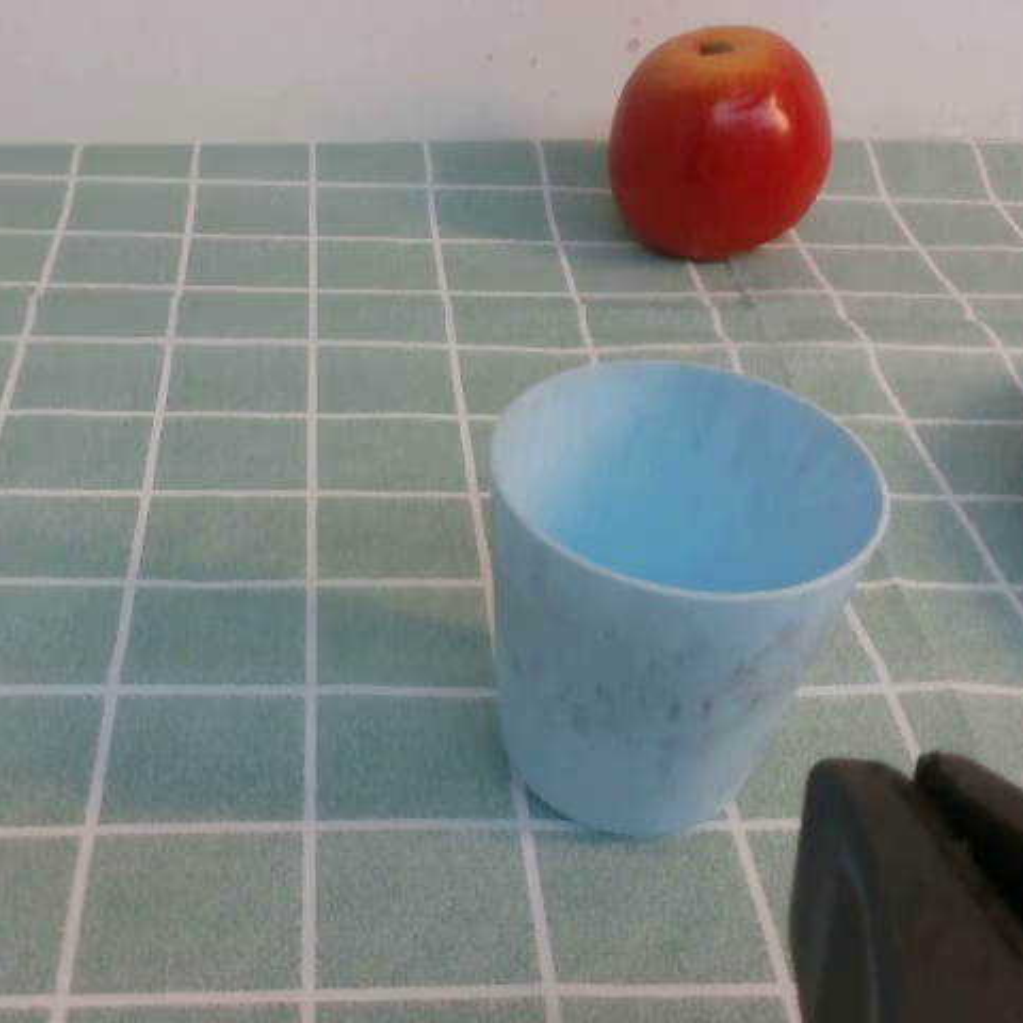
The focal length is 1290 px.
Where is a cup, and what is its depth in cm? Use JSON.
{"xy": [672, 619], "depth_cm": 24.1}
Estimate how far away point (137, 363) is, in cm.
44.2
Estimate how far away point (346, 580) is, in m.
0.358
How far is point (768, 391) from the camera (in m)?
0.288
